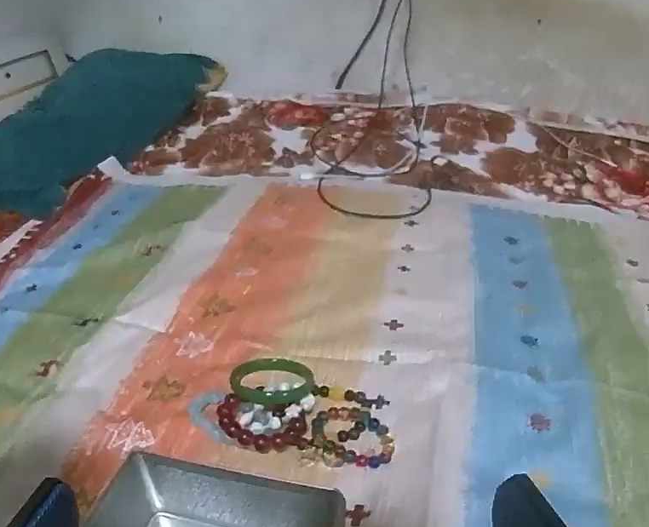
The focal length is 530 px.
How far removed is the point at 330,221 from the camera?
28.57 inches

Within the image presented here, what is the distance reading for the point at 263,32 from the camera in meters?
1.12

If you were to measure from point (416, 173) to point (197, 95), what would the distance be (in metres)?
0.57

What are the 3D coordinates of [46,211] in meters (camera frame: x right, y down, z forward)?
(-0.460, -0.100, 0.789)

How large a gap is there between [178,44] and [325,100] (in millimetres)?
398

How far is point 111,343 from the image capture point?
0.50 m

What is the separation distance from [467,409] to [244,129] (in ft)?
2.61

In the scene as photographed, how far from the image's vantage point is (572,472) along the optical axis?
13.94 inches

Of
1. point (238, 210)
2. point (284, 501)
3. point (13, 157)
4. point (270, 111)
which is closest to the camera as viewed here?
point (284, 501)

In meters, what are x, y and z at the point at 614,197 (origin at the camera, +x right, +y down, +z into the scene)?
(0.513, -0.133, 0.828)

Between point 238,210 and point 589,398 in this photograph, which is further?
point 238,210

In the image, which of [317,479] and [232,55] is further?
[232,55]

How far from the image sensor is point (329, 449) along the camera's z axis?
384 millimetres

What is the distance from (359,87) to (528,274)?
67.6 centimetres

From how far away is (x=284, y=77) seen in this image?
1164 millimetres

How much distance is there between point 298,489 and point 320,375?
7.09 inches

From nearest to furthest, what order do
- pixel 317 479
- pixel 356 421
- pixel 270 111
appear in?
pixel 317 479 < pixel 356 421 < pixel 270 111

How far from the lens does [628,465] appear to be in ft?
1.16

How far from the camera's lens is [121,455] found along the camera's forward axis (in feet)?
1.19

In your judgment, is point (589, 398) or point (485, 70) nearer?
point (589, 398)

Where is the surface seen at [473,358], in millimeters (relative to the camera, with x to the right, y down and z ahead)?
(140, 86, 474)

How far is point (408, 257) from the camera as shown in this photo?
2.111 ft

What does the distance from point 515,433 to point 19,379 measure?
18.29 inches
